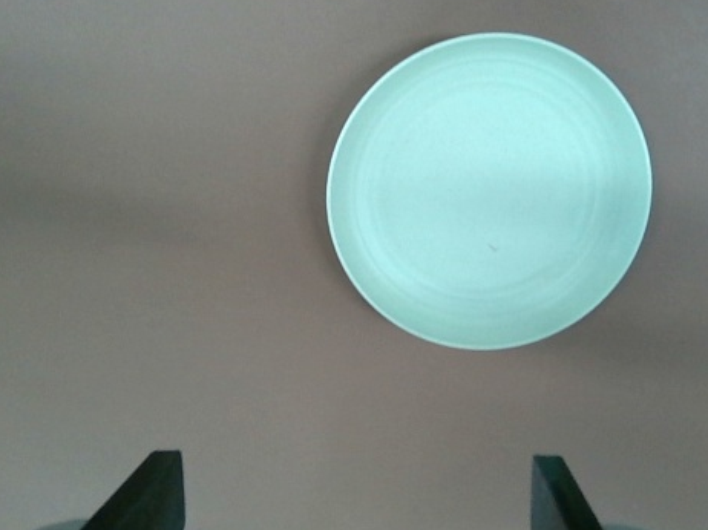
I need the approach-axis distance from the fingertips to the green plate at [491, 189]. Measure in millimeters. Digits only.
271

Determine the lateral and vertical displacement of the end effector required to align it with the green plate in the tool frame. Measure in millimeters. Digits only. Positive means right and up.
+77, +74

